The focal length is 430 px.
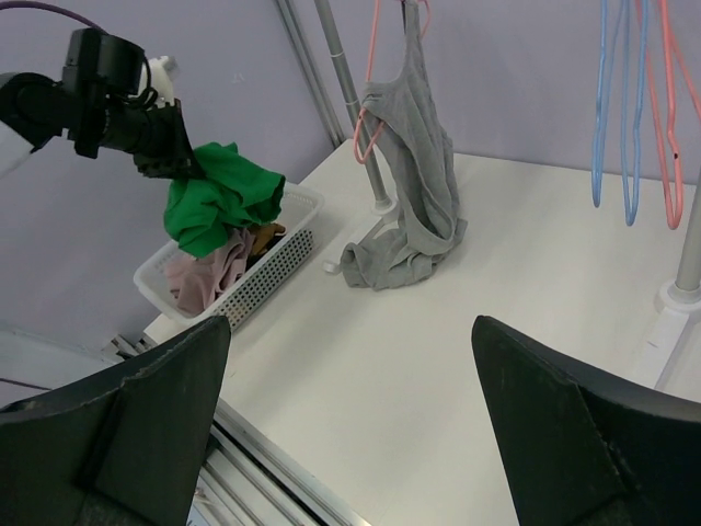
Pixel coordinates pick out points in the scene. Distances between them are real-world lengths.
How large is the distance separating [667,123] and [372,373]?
575mm

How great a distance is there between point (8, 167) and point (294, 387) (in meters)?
0.457

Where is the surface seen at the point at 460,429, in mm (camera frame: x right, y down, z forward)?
(136, 207, 549)

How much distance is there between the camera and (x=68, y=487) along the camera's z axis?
0.066 m

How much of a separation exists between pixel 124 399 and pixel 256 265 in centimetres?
67.3

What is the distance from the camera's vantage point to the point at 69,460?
66mm

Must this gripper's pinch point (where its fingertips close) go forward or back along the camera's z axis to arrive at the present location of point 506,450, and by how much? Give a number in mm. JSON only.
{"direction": "back", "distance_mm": 32}

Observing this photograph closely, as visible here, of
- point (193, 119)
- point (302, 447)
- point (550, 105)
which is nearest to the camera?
point (302, 447)

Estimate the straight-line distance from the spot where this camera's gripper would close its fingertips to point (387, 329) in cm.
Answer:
55.3

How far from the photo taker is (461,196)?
0.859 m

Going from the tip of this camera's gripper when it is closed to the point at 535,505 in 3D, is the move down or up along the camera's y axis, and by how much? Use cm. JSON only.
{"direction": "down", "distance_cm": 3.6}

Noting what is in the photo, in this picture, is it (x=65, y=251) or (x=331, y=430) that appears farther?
(x=65, y=251)

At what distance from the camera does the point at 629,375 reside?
512 mm

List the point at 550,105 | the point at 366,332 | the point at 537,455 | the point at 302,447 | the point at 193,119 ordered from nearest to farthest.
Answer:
the point at 537,455
the point at 302,447
the point at 366,332
the point at 550,105
the point at 193,119

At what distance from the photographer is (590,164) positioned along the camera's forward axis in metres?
0.791

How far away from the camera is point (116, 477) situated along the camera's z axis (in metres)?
0.079

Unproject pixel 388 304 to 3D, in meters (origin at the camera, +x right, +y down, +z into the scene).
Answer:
(0.057, 0.061, 0.728)

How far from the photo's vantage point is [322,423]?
617mm

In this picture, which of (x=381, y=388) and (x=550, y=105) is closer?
(x=381, y=388)

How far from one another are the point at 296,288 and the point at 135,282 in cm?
31.1

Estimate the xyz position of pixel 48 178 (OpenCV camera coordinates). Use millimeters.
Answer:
(-527, -154, 730)

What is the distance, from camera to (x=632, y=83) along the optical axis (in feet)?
2.120

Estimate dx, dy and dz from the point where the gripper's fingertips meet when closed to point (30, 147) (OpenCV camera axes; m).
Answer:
(-0.328, -0.141, 0.280)

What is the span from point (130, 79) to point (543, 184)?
2.287 ft

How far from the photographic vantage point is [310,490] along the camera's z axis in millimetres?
558

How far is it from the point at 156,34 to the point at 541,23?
673 millimetres
